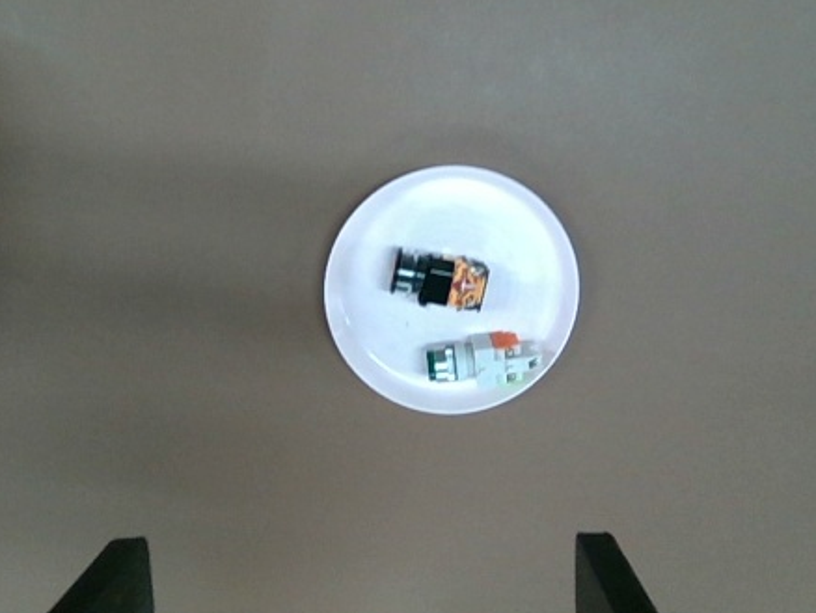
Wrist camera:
In the end effector frame, what up/down move lines me up with the white plate @ (449, 209) in inches? Count up as positive.
+3

Right or left: which way to slide the gripper toward the white plate @ (449, 209)?
right

How far must I push the gripper forward so the fingertips line up with the white plate @ (449, 209) in inches?
14

